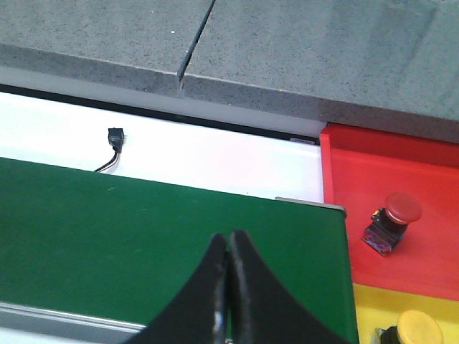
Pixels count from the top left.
Prompt: how wide is the red button near [404, 211], more than 1.6 centimeters? Return JSON.
Response: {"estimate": true}

Prompt: Which of the two, the yellow tray near [380, 306] or the red tray near [368, 164], is further from the camera? Return JSON.
Response: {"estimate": "red tray"}

Prompt: Compute the depth of the yellow button near [417, 329] in camera coordinates. I need it in cm. Round it. Return JSON.
Response: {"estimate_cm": 30}

Prompt: Tell me how far it is between the red button near [404, 211] and the red tray near [368, 164]. I need it in cm. Round it. Return JSON.
Response: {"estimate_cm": 16}

